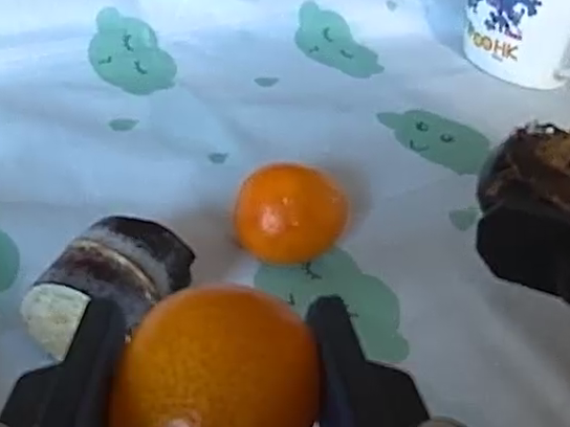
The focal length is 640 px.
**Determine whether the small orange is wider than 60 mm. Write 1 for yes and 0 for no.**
0

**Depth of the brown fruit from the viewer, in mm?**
Its depth is about 131 mm.

